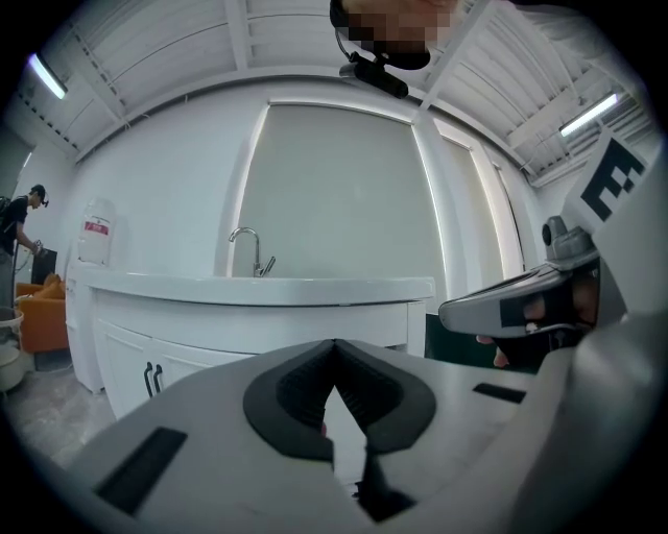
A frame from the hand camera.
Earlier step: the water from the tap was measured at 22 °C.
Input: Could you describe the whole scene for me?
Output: This is a wide fisheye view of a bright white room, with a gripper in the foreground facing a counter that has a curved metal tap. A large pale panel is on the wall behind the counter, and lights hang from the white beamed ceiling. A person in dark clothes and a cap stands at the far left near something orange.
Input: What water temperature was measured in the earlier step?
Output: 22 °C
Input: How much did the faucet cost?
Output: I can't tell the faucet's price from a photo.
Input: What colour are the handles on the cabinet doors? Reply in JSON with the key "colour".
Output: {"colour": "black"}
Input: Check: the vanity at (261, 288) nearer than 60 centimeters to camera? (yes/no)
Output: Yes
